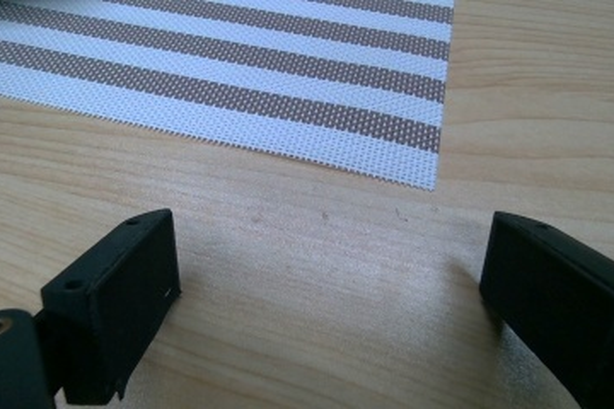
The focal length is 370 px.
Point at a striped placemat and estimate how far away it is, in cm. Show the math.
Pixel: (295, 79)
Endpoints: (0, 94), (442, 94)
Size in pixels = 442 - 0 = 442 px
Physical size ≈ 16.3 cm
Depth = focal length * physical size / size in pixels = 370 * 16.3 / 442 = 13.6 cm
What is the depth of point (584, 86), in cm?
13.8
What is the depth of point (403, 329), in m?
0.097
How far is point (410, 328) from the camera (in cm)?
9.7
